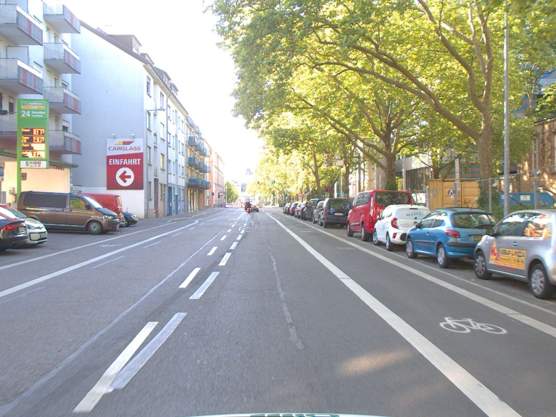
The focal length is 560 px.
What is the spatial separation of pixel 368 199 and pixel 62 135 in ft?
78.3

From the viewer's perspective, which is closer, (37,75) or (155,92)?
(37,75)

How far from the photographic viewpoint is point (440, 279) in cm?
1109

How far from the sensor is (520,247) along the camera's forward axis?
10.4m

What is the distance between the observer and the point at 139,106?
150ft

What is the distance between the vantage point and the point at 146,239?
2078 cm

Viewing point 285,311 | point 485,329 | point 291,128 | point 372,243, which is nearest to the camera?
point 485,329

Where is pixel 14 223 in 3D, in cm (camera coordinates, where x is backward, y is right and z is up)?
(-1683, -798, -43)

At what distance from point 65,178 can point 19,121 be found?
1523 cm

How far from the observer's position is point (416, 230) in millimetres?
15990

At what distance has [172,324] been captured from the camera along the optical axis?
6.77m

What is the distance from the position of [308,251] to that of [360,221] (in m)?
8.13

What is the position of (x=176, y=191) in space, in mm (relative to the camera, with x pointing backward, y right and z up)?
(-66665, -12141, 1972)

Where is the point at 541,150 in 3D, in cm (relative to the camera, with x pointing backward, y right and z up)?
(-4726, 2193, 457)

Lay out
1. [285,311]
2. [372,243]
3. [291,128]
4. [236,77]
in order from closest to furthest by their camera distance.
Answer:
[285,311], [372,243], [236,77], [291,128]

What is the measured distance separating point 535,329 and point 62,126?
36.0 metres

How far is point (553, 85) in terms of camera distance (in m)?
53.0

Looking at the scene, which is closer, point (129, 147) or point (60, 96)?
point (60, 96)

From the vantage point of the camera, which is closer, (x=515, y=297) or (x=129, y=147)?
(x=515, y=297)

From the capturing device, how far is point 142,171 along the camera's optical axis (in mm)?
45917

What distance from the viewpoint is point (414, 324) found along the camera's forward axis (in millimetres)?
6953

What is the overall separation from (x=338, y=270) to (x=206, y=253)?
15.4 feet

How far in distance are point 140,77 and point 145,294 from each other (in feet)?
130
